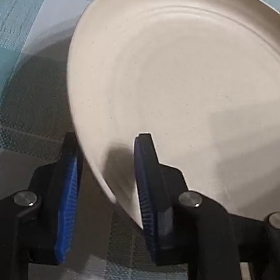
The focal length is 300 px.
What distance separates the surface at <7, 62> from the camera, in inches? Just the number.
8.2

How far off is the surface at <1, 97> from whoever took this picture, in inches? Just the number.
7.7

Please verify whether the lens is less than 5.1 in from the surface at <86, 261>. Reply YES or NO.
NO

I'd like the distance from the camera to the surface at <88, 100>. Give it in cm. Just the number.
15.7

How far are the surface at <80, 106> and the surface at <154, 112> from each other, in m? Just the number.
0.049

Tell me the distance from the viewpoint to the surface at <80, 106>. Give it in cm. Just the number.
14.8

